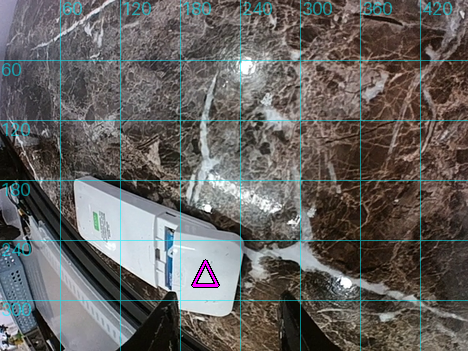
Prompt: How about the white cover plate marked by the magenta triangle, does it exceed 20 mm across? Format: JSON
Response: {"estimate": true}

